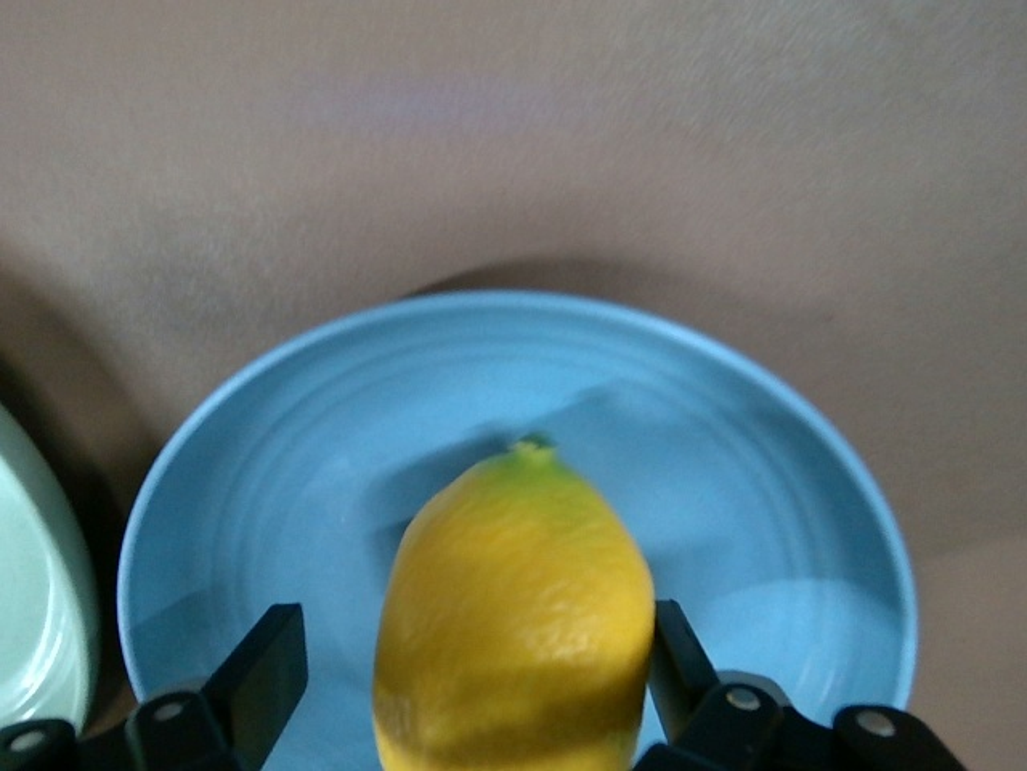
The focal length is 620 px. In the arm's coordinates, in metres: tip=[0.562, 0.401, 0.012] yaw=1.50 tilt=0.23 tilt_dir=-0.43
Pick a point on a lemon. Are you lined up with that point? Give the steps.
Lemon: pixel (511, 657)
Going straight down, the gripper lands at: (482, 582)
Offset right in the image ≈ 0.012 m
Offset up in the image ≈ 0.026 m, after correcting for the viewing angle (in raw pixels, the point is below the landing spot)
Image right, in the arm's axes = (cos(yaw), sin(yaw)) = (cos(1.50), sin(1.50)) = (0.071, 0.997)
Image up, in the arm's axes = (-sin(yaw), cos(yaw)) = (-0.997, 0.071)
Move = offset right * image right + offset up * image up = 0.012 * (0.071, 0.997) + 0.026 * (-0.997, 0.071) = (-0.025, 0.014) m
Goal = tip + move = (0.562, 0.401) + (-0.025, 0.014) = (0.537, 0.415) m
Distance to move = sqrt((-0.025)^2 + 0.014^2) = 0.029 m
Lined up (within 0.02 m)? 0.029 >= 0.02, so no
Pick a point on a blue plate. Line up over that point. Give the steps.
Blue plate: pixel (283, 493)
Going straight down, the gripper lands at: (482, 582)
Offset right in the image ≈ -0.049 m
Offset up in the image ≈ 0.034 m
Image right, in the arm's axes = (cos(yaw), sin(yaw)) = (cos(1.50), sin(1.50)) = (0.071, 0.997)
Image up, in the arm's axes = (-sin(yaw), cos(yaw)) = (-0.997, 0.071)
Move = offset right * image right + offset up * image up = -0.049 * (0.071, 0.997) + 0.034 * (-0.997, 0.071) = (-0.037, -0.046) m
Goal = tip + move = (0.562, 0.401) + (-0.037, -0.046) = (0.525, 0.355) m
Distance to move = sqrt((-0.037)^2 + (-0.046)^2) = 0.059 m
Lined up before moving (within 0.02 m)? 0.059 >= 0.02, so no
